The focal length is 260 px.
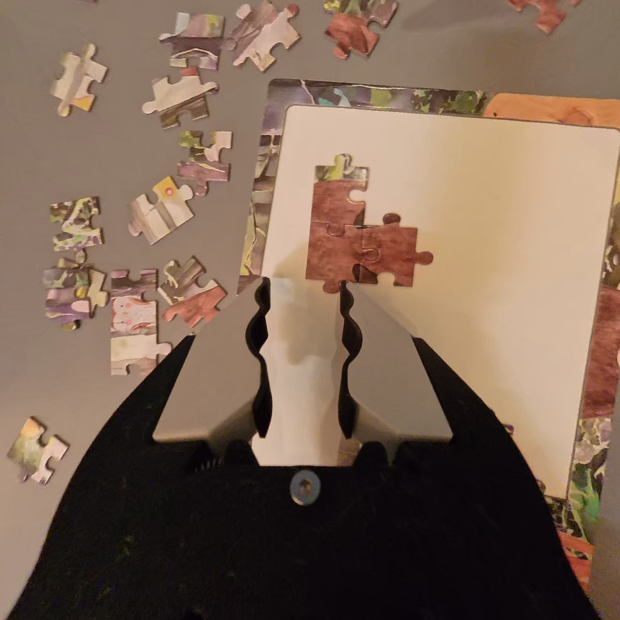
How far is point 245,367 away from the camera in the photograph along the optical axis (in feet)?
0.267

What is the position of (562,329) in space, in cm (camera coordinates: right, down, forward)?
(13.9, 1.1, 14.3)

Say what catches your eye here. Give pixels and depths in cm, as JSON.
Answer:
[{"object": "puzzle tray", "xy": [470, 188], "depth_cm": 14.9}]

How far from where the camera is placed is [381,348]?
0.292 ft

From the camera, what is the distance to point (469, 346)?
148mm

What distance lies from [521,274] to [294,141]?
0.503ft

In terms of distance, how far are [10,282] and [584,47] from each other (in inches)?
14.91

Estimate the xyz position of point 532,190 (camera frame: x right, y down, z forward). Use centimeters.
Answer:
(12.5, -6.7, 14.6)

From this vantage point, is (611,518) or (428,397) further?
(611,518)

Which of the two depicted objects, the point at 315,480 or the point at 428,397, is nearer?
the point at 315,480

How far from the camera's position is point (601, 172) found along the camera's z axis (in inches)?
5.59

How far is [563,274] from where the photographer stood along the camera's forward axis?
0.143m

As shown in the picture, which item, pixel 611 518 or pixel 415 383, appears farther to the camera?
pixel 611 518

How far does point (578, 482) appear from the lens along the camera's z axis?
0.141 metres

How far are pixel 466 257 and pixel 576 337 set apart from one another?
7.3 centimetres

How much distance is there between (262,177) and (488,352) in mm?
169

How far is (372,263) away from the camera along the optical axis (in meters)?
0.154

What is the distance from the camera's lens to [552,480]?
0.468 feet
